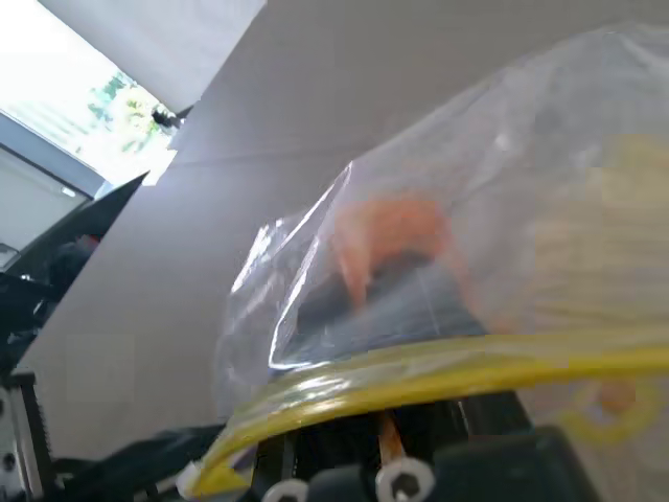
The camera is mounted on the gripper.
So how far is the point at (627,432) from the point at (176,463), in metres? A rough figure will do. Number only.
0.15
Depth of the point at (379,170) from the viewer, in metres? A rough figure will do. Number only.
0.22
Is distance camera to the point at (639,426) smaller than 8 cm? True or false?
false
